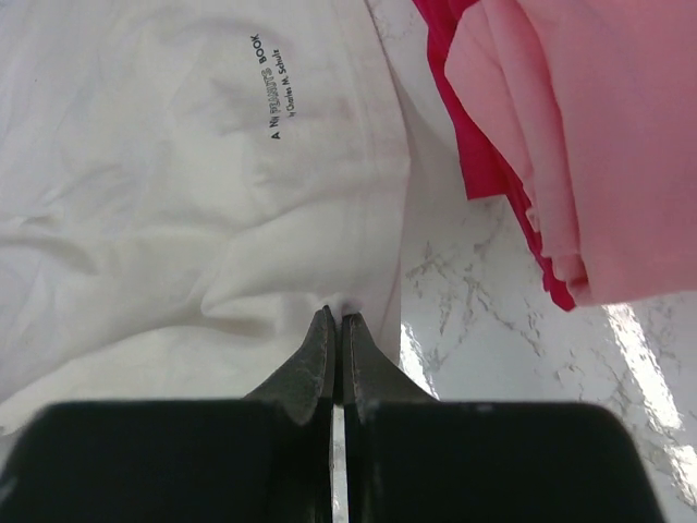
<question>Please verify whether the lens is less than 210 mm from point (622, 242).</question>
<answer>yes</answer>
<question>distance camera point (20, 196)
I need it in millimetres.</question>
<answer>In this image, the depth of point (20, 196) is roughly 393 mm.</answer>
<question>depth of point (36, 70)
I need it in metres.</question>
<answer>Point (36, 70) lies at roughly 0.393 m from the camera.</answer>
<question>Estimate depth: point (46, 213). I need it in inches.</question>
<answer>In this image, the depth of point (46, 213) is roughly 14.9 in.</answer>
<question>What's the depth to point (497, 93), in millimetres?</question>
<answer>The camera is separated from point (497, 93) by 171 mm.</answer>
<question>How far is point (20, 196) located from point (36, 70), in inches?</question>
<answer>Taking depth into account, point (20, 196) and point (36, 70) are 4.7 in apart.</answer>
